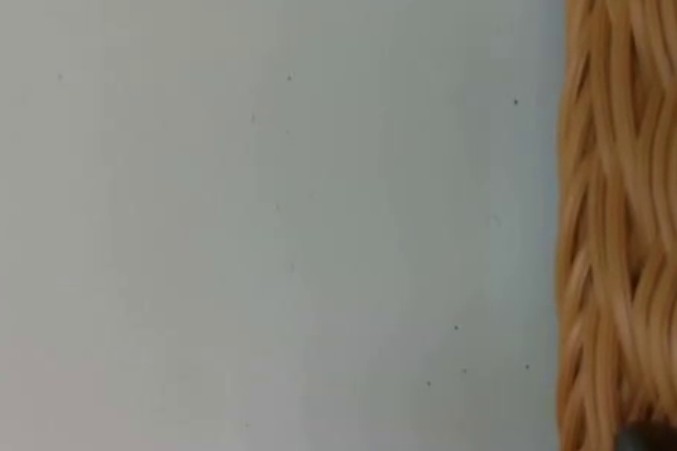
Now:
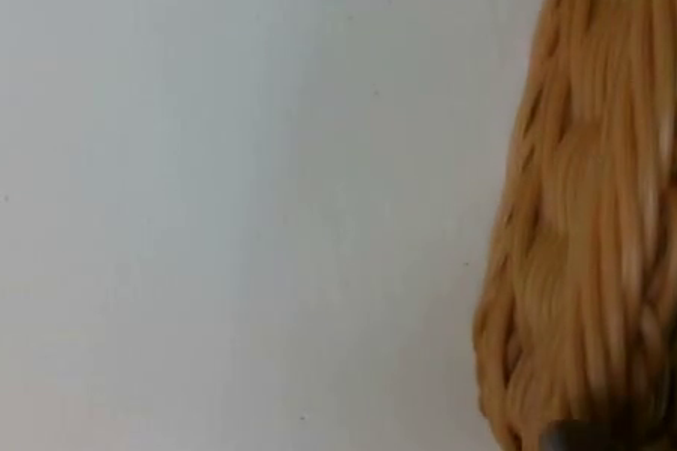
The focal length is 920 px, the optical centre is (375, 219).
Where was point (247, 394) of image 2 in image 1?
out of view
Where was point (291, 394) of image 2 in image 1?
out of view
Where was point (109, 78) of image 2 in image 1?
[69, 244]
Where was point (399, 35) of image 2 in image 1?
[315, 228]
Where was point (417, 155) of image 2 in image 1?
[320, 329]
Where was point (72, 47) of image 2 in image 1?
[43, 216]
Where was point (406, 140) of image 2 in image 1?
[312, 315]
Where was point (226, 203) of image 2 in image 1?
[151, 355]
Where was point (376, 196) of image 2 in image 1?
[281, 360]
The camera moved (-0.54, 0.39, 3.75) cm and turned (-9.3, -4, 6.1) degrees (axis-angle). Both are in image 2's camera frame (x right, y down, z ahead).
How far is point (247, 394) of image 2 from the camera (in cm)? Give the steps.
In image 1: out of view, so can't triangulate
Depth by eye: about 17.5 cm
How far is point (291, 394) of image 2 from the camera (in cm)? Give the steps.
In image 1: out of view, so can't triangulate
Depth by eye: about 17.9 cm
